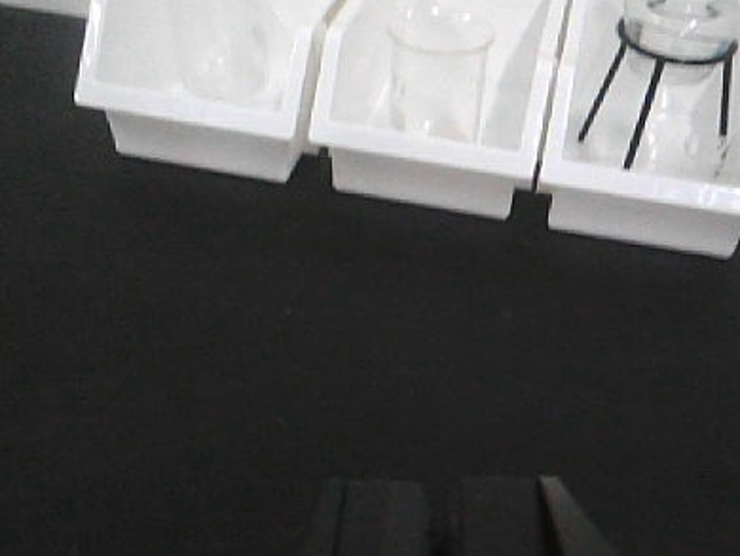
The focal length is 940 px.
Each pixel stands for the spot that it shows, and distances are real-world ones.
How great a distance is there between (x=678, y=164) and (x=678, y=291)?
10.3 centimetres

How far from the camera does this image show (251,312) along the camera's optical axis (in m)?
0.575

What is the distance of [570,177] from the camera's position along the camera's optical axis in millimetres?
601

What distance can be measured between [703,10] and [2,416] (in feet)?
1.562

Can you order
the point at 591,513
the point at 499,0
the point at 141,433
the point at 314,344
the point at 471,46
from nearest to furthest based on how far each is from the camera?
the point at 591,513, the point at 141,433, the point at 314,344, the point at 471,46, the point at 499,0

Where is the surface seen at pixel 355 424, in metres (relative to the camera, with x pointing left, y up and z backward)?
(0.007, -0.079, -0.508)

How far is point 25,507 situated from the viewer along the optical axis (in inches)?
18.24

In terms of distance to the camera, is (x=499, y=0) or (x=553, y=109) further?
(x=499, y=0)

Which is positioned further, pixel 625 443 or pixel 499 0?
pixel 499 0

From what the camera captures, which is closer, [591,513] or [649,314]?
[591,513]

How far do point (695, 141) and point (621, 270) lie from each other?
120mm

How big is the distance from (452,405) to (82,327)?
0.221 m

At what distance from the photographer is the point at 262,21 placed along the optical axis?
2.576 ft

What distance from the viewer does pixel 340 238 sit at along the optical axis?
2.087ft

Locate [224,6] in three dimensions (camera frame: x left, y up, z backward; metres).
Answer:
(0.116, 0.219, -0.772)

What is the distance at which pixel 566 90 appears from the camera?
0.601 meters

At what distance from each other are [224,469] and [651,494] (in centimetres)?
22.1

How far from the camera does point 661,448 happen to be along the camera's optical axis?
1.642 ft

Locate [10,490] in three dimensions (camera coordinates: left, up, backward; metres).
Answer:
(0.174, -0.104, -0.471)

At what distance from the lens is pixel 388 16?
0.708 meters

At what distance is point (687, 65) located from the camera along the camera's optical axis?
593 millimetres

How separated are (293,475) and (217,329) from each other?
0.120 m

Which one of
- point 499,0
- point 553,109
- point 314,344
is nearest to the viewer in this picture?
point 314,344
